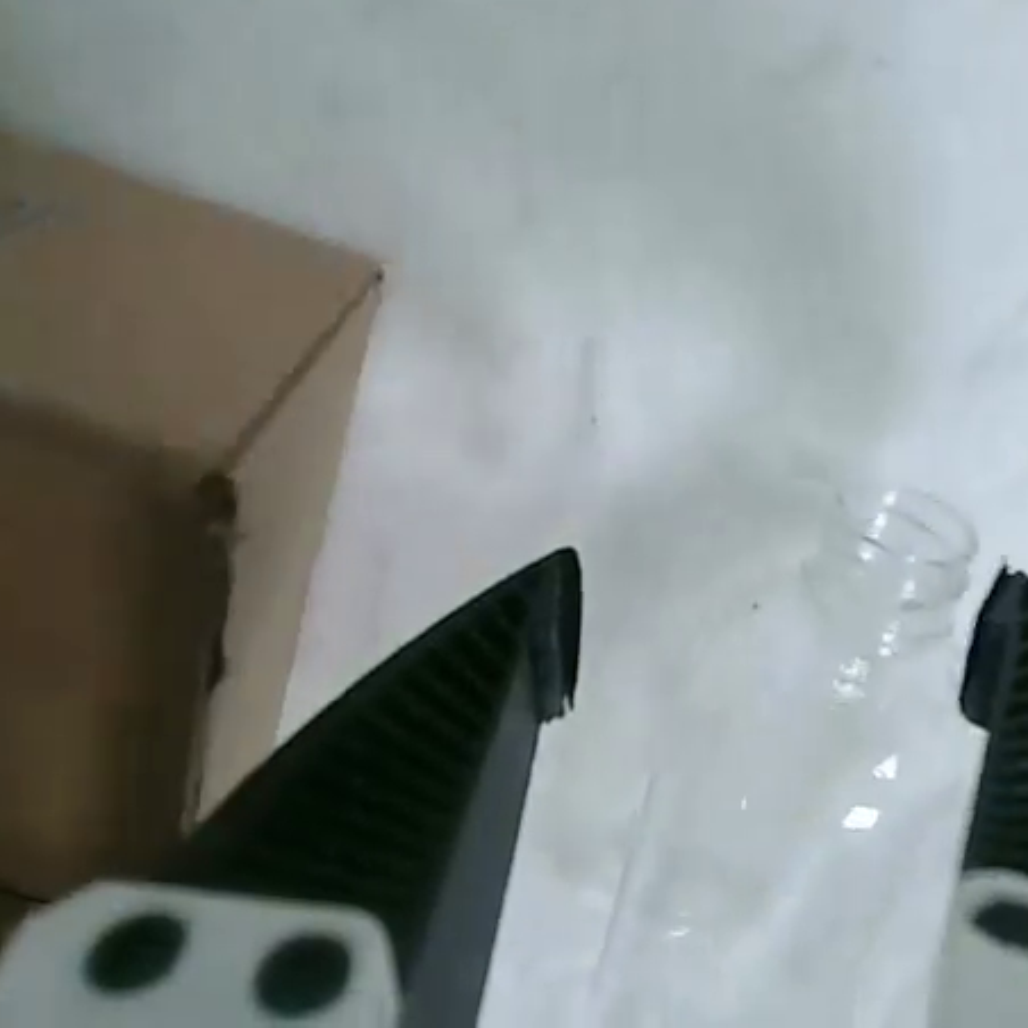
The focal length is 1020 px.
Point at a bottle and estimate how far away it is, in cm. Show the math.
Position in the image: (822, 708)
Edge pixels: (676, 727), (897, 812)
Size in pixels = √((897 - 676)² + (812 - 727)²) = 237 px
True size ≈ 4.0 cm
Distance from the camera = focal length · true size / size in pixels = 1020 · 4.0 / 237 = 17.2 cm
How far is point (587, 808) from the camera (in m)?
0.176
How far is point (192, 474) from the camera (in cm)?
9.1
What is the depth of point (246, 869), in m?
0.084
